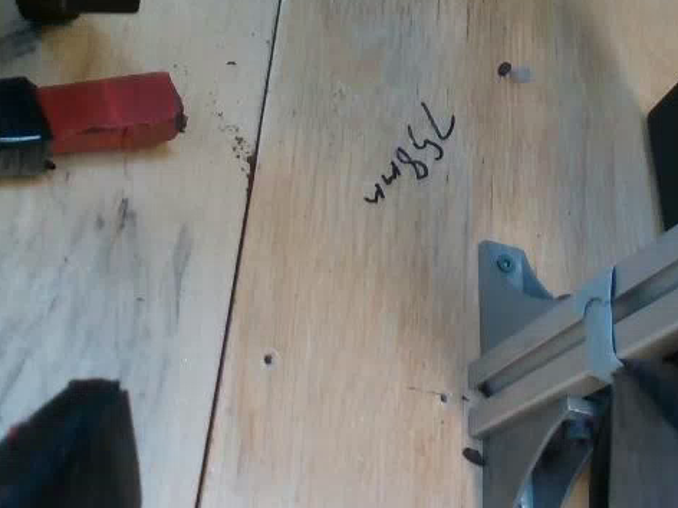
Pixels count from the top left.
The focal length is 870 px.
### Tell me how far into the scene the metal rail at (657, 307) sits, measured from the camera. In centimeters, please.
Around 24.1 cm

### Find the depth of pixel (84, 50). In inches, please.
Around 13.2 in

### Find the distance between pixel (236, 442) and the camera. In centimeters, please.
Around 28.9 cm

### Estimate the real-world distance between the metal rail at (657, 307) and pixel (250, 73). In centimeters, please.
Around 19.5 cm

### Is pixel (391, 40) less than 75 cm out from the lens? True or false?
True

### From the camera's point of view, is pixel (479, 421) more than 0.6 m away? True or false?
False

